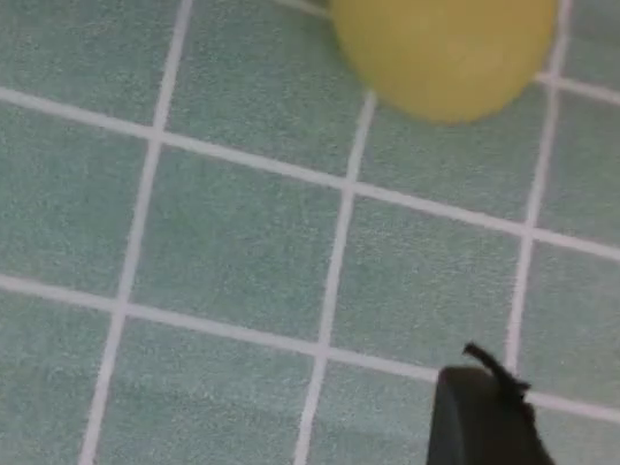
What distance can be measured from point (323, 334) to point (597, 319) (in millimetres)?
74

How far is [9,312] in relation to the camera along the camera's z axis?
8.72 inches

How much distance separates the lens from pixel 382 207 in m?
0.256

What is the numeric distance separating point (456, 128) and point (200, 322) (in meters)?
0.082

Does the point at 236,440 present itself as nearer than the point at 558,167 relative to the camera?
Yes

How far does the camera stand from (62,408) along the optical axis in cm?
22.5

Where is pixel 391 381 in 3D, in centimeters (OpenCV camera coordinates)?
(1.9, 3.5, 25.3)

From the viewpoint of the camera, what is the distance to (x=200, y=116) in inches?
9.46

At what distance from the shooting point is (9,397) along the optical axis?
0.724 ft

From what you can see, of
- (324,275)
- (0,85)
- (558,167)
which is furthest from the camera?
(558,167)

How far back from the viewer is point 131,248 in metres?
0.232

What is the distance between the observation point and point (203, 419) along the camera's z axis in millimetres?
236

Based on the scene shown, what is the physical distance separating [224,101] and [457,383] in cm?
14.4

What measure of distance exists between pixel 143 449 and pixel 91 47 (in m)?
0.091

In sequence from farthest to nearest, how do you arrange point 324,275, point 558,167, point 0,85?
point 558,167, point 324,275, point 0,85

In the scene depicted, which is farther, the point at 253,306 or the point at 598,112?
the point at 598,112

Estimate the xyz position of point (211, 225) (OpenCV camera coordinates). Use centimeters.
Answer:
(-2.3, -0.2, 24.0)

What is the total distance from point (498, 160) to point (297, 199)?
55mm

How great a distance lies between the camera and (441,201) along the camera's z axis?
26.1 cm

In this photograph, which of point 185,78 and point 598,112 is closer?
point 185,78

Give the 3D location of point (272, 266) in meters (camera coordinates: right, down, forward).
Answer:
(-0.009, 0.008, 0.244)

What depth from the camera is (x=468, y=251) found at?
26.3 centimetres

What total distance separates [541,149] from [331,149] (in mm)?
57
